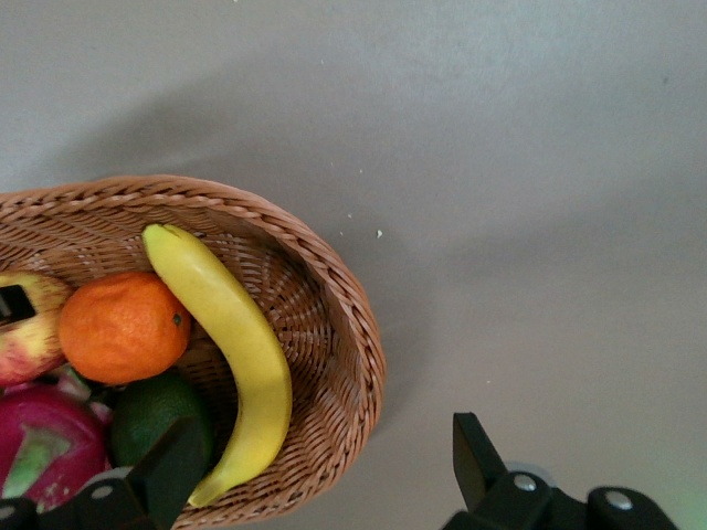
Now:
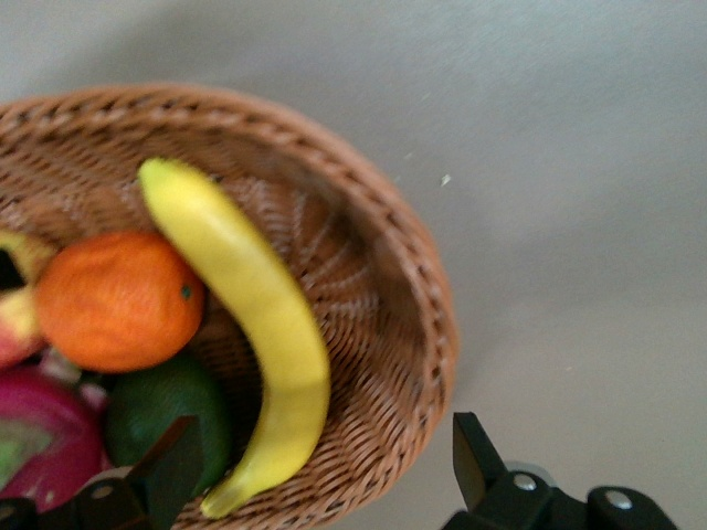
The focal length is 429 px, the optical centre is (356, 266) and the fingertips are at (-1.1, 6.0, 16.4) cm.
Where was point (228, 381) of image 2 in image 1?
[210, 396]
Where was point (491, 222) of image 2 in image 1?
[417, 265]
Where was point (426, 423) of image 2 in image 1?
[364, 427]
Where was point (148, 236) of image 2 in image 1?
[149, 276]
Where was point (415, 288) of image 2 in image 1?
[350, 322]
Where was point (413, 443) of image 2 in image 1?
[354, 443]
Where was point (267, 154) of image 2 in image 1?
[240, 221]
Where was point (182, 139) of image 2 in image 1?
[176, 211]
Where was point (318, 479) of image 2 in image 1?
[283, 475]
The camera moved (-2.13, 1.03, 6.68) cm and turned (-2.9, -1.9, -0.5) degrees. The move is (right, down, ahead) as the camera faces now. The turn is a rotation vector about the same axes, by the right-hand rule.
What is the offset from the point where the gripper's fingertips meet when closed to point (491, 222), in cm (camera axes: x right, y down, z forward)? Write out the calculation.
In image 1: (417, 265)
Lens distortion: small
With the camera's turn undone = (417, 265) rotated by (2.9, 1.9, 0.5) degrees = (432, 244)
Shift in x = 432 - 491 = -59 px
Pixels from centre = 432 - 356 = 76 px
Depth = (focal length * move right - pixels from centre * move ahead) / shift = (429 * (-2.13) - 76 * 6.68) / (-59) = (-913.77 - 507.68) / (-59) = -1421.45 / (-59) = 24.1 cm
Right of the camera = (x - centre x) * depth / focal length = (491 - 356) * 24.1 / 429 = 7.6 cm
Down from the camera = (y - centre y) * depth / focal length = (222 - 266) * 24.1 / 429 = -2.5 cm
Offset = (right, down, depth) - fingertips = (7.6, -2.5, 24.1) - (-1.1, 6.0, 16.4) = (8.7, -8.5, 7.7) cm
Between the fingers? no
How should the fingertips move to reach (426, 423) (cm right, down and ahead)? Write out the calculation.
In image 1: (364, 427)
Lens distortion: small
With the camera's turn undone = (364, 427) rotated by (2.9, 1.9, 0.5) degrees = (377, 403)
Shift in x = 377 - 426 = -49 px
Pixels from centre = 377 - 356 = 21 px
Depth = (focal length * move right - pixels from centre * move ahead) / shift = (429 * (-2.13) - 21 * 6.68) / (-49) = (-913.77 - 140.28) / (-49) = -1054.05 / (-49) = 21.5 cm
Right of the camera = (x - centre x) * depth / focal length = (426 - 356) * 21.5 / 429 = 3.5 cm
Down from the camera = (y - centre y) * depth / focal length = (423 - 266) * 21.5 / 429 = 7.9 cm
Offset = (right, down, depth) - fingertips = (3.5, 7.9, 21.5) - (-1.1, 6.0, 16.4) = (4.6, 1.9, 5.1) cm
Between the fingers? no
